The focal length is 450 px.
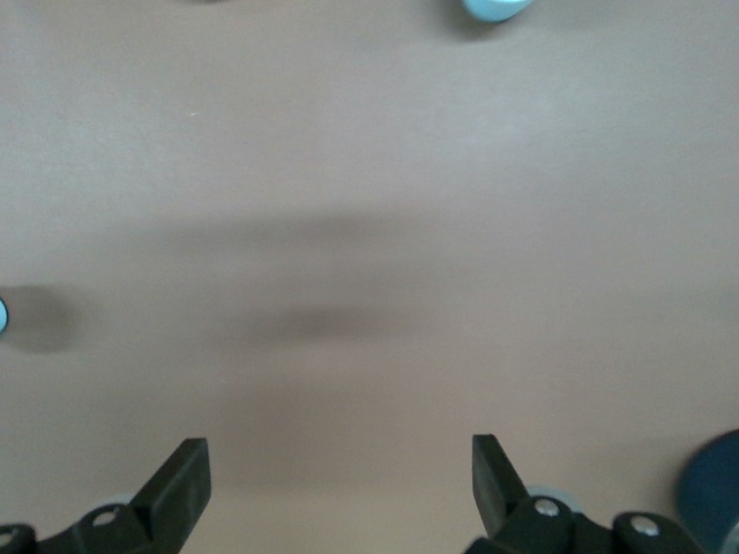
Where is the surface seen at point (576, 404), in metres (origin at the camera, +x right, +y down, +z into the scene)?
(0.209, 0.129, 0.455)

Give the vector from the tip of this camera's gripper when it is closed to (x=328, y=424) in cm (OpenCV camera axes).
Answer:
(-3.8, 10.1, 32.8)

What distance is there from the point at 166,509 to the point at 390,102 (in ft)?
1.197

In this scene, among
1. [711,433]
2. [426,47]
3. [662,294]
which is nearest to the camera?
[426,47]

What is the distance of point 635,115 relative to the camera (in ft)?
1.252

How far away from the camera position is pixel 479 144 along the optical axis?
40.1cm

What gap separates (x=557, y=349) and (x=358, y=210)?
239 mm

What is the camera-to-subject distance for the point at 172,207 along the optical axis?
0.447m

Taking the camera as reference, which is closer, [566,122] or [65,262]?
[566,122]

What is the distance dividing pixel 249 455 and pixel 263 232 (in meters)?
0.262

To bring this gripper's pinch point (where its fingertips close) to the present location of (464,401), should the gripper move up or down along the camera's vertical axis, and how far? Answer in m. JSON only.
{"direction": "down", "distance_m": 0.068}

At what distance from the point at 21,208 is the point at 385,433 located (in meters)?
0.454

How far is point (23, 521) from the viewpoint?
1.886 feet

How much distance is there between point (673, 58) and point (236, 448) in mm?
575

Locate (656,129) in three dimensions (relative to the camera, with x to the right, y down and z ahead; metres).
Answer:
(0.245, -0.129, 0.382)

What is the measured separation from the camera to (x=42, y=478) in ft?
1.825

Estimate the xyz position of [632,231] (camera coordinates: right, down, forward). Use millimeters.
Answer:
(238, -43, 406)

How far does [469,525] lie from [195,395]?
0.344 m

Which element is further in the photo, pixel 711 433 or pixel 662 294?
pixel 711 433

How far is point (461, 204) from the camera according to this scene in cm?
41.6

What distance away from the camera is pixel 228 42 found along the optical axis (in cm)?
40.1

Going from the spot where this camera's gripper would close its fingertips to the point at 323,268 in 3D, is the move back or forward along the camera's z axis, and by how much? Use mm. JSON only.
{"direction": "forward", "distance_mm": 283}

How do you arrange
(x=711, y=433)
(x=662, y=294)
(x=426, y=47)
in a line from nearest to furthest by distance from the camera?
1. (x=426, y=47)
2. (x=662, y=294)
3. (x=711, y=433)

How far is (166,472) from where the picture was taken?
0.124 m

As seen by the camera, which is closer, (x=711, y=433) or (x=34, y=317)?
(x=711, y=433)

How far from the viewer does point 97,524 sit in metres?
0.100

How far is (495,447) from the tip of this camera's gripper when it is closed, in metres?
0.056
